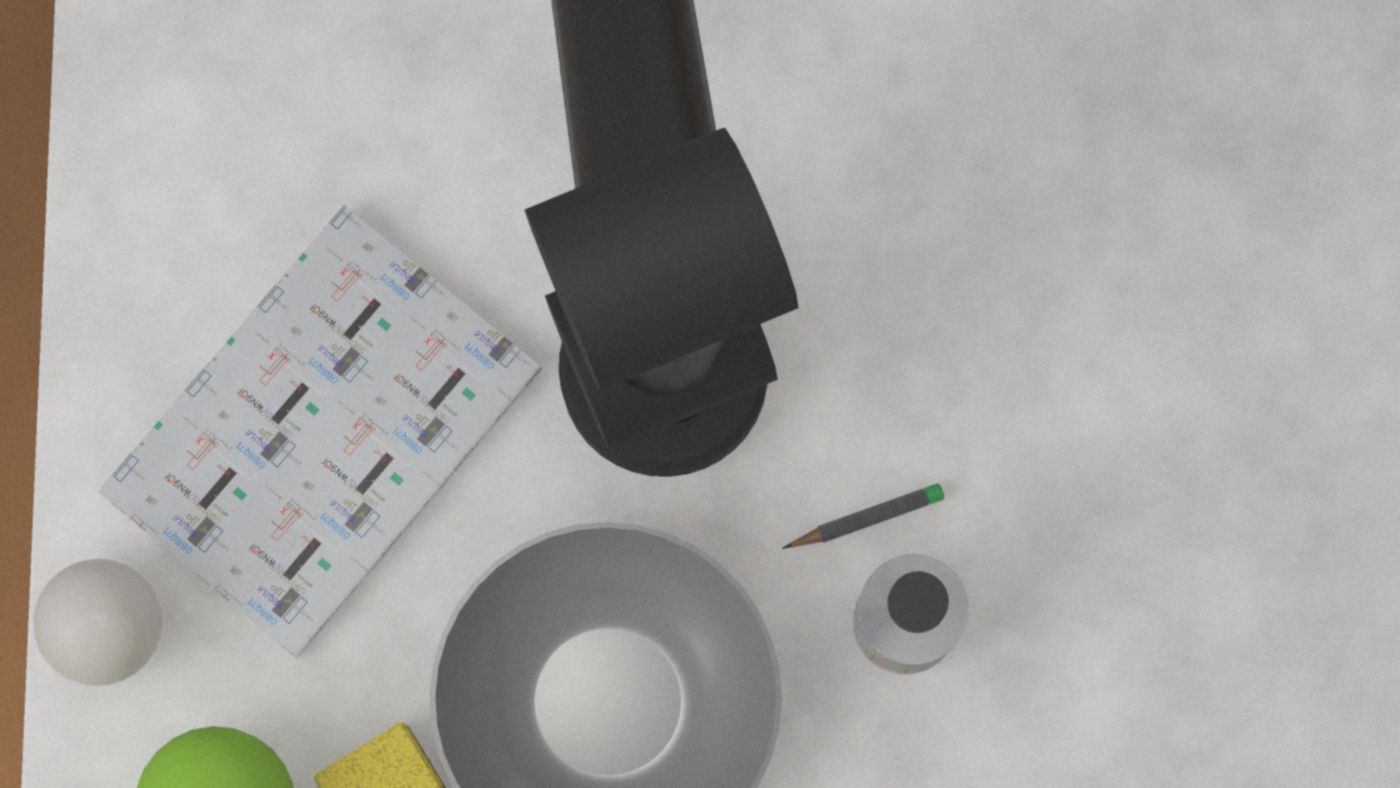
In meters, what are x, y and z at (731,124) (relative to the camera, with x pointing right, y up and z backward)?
(0.017, 0.147, -1.845)

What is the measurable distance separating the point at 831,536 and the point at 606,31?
394 millimetres

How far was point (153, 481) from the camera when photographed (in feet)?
5.916

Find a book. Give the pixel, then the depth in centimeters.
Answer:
[320,431], 180.7 centimeters

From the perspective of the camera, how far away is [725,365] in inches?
65.85

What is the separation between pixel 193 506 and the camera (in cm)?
180.1

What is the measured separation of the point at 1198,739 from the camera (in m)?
1.792

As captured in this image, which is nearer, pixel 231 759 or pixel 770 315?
pixel 770 315

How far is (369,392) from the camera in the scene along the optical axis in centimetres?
181.0

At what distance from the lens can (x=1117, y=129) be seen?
184.3 centimetres

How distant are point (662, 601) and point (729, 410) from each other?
108 mm

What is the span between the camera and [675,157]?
4.694 feet

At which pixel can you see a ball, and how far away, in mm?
(97,622), 1738 mm

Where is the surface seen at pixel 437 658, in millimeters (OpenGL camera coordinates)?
(-137, -138, -1759)

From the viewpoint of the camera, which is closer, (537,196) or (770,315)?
(770,315)

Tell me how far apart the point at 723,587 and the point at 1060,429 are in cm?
20.5

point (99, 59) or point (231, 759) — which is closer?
point (231, 759)

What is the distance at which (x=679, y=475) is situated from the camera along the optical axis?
1810 millimetres

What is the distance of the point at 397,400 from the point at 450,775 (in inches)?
8.10
